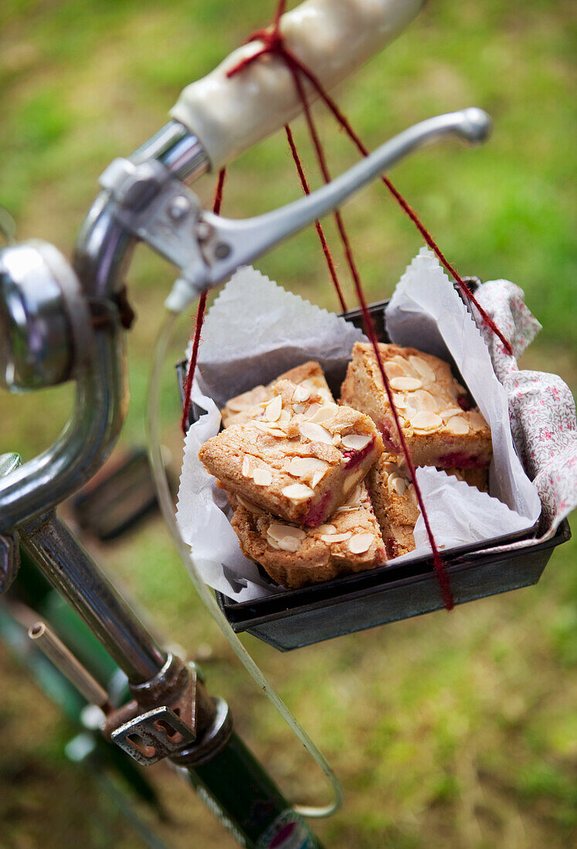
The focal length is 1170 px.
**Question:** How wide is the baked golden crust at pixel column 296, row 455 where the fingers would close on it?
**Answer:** About 2.3 in, judging by the image.

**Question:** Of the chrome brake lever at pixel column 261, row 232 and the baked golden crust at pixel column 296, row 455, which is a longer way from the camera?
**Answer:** Looks like the baked golden crust.

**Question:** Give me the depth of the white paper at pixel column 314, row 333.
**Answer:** Its depth is about 21.5 in.

